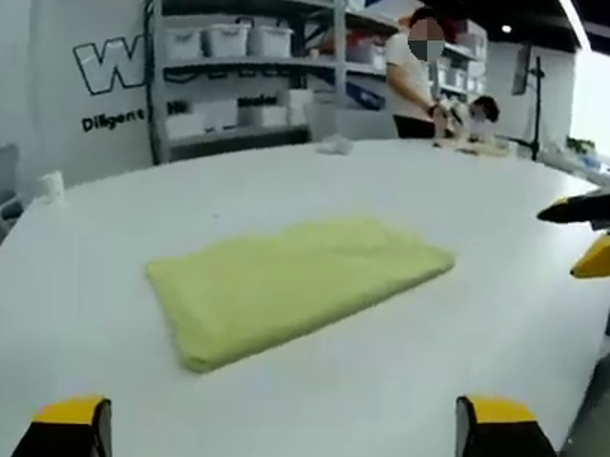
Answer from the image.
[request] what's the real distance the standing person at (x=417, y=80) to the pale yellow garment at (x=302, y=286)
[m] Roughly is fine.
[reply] about 1.8 m
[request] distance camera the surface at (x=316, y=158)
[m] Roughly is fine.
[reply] about 1.1 m
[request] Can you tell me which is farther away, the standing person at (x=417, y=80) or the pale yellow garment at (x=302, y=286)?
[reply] the standing person
